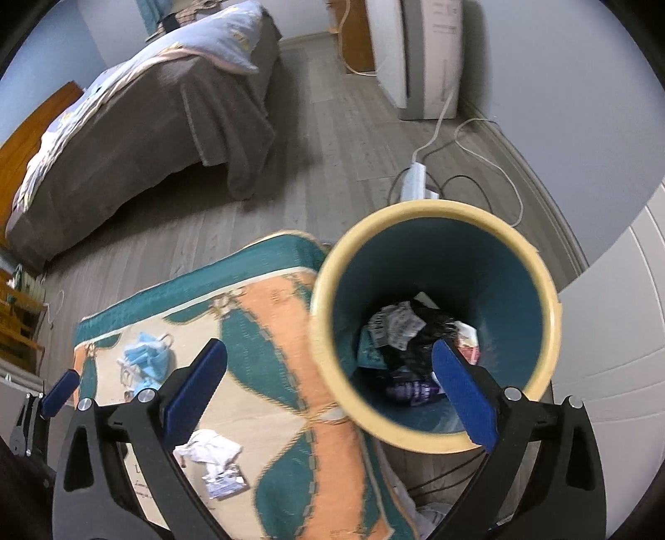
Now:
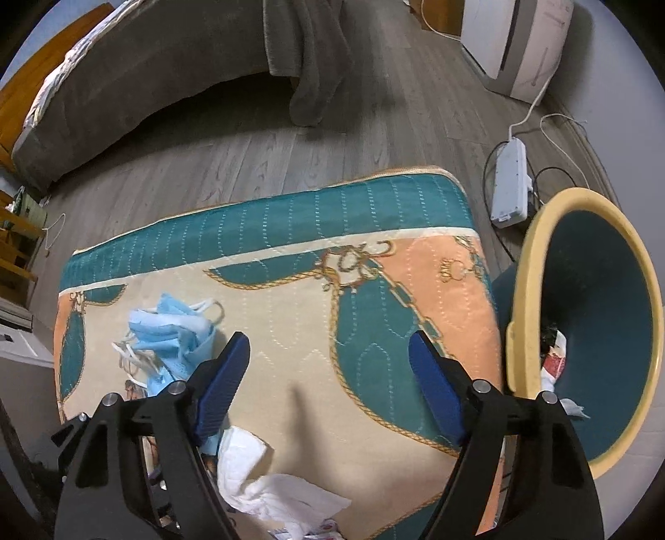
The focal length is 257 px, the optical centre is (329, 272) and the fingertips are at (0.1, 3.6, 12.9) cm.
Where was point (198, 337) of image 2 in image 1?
[157, 351]
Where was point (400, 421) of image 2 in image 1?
[256, 388]
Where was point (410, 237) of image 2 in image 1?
[255, 282]
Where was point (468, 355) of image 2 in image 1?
[290, 345]
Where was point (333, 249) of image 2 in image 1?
[216, 296]
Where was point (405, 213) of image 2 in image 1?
[253, 268]
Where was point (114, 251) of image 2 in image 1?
[112, 314]
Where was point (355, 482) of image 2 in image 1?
[242, 431]
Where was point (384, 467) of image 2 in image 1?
[254, 419]
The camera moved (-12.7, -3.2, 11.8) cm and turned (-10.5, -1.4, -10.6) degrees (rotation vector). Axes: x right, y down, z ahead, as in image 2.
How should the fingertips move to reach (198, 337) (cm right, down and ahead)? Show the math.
Same point in image 1: (157, 351)
Lens distortion: too large to triangulate
Depth by eye ≈ 14.7 cm
Right of the camera ≈ -8.5 cm
Down from the camera ≈ 4.3 cm
From the fingertips = (right, down, depth) − fingertips = (-8.5, 4.3, 14.7) − (0.1, 3.6, 12.9) = (-8.6, 0.7, 1.8) cm
If I closed now, would that point be between the fingertips? no
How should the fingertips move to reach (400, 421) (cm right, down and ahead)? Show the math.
Same point in image 1: (256, 388)
Lens distortion: too large to triangulate
Depth by eye ≈ 13.1 cm
Right of the camera ≈ 4.3 cm
Down from the camera ≈ 9.0 cm
From the fingertips = (right, down, depth) − fingertips = (4.3, 9.0, 13.1) − (0.1, 3.6, 12.9) = (4.2, 5.4, 0.2) cm
If I closed now, would that point be between the fingertips? no
